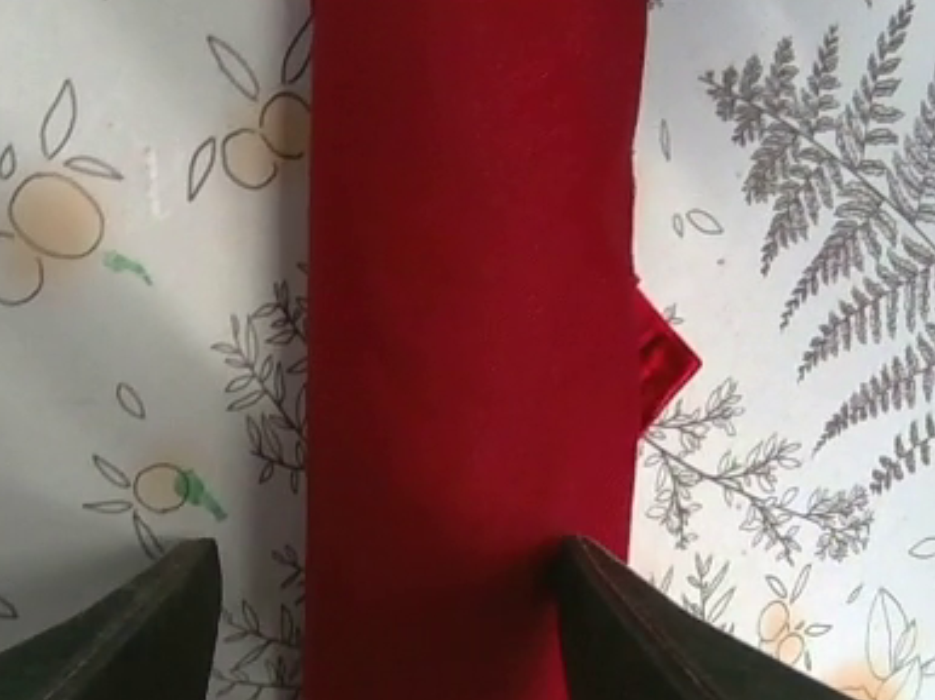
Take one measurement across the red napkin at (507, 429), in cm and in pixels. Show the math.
Real size: about 5.3 cm
Opposite edges: (311, 426), (637, 432)
Apparent size = sqrt((637 - 311)^2 + (432 - 426)^2) = 326 px
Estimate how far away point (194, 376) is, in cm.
14.7
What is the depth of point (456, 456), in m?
0.139
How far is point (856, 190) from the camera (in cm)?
19.3
